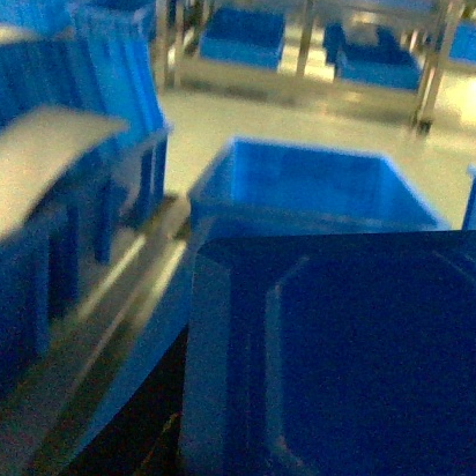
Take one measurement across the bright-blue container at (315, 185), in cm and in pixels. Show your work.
Real size ≈ 32.2 cm
Edges: (198, 181), (414, 189)
Size in pixels = √((414 - 198)² + (189 - 181)²) = 216 px
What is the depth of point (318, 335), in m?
0.06
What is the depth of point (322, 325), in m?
0.06
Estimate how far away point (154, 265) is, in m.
0.66
